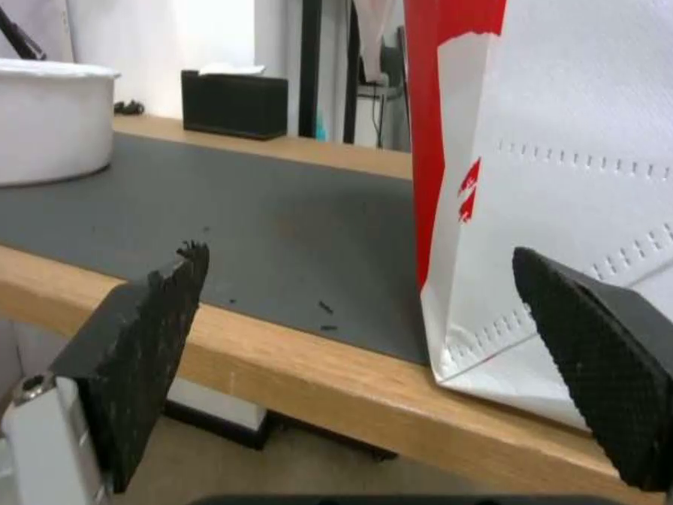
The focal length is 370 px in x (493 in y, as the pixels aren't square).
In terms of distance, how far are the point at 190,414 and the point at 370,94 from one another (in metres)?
1.425

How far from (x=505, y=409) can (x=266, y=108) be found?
676mm

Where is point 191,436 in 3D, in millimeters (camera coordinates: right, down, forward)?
(-475, 453, 1191)

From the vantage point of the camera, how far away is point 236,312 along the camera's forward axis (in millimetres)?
266

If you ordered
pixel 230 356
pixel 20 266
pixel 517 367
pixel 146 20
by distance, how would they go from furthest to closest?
pixel 146 20 → pixel 20 266 → pixel 230 356 → pixel 517 367

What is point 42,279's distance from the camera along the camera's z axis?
283mm

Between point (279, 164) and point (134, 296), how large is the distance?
0.521m

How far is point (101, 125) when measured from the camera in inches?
18.02

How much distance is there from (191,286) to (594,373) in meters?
0.113

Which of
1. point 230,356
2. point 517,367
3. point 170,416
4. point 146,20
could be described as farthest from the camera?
point 170,416

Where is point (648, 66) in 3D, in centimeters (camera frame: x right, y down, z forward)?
(12.3, -5.5, 14.5)

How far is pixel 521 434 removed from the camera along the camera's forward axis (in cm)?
19.9

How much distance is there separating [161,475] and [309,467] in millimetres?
444

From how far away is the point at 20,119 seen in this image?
0.381 m

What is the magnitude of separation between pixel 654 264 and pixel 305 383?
0.179m

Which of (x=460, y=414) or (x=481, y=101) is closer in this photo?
(x=481, y=101)

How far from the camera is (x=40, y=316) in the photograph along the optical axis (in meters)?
0.278

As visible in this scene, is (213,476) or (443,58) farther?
(213,476)

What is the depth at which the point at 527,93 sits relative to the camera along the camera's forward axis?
16.3 centimetres

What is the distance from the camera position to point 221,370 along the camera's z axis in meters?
0.241

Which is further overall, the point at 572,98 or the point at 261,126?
the point at 261,126

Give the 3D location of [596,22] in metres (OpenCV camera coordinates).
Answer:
(0.105, -0.070, 0.149)

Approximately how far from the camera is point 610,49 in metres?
0.149
